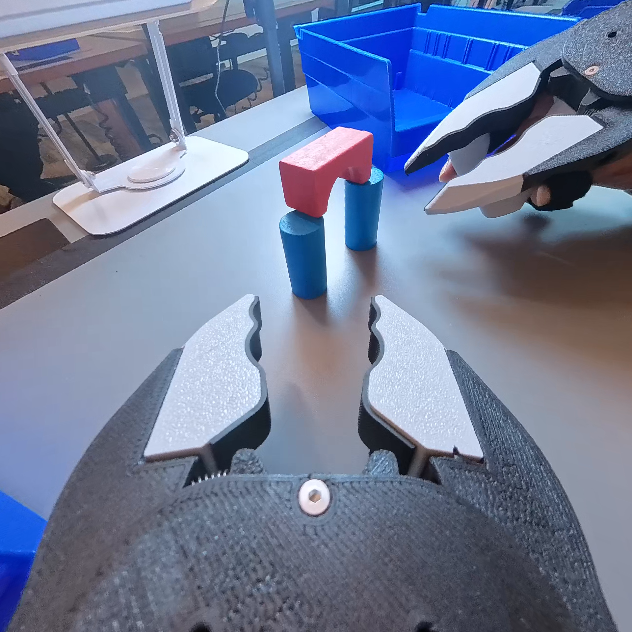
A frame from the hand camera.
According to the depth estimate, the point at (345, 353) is 18.2 centimeters from the camera.
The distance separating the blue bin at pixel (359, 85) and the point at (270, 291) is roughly 25.6 centimeters.
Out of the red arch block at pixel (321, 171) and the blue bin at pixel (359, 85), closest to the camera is the red arch block.
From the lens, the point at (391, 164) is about 30.4 centimeters away.
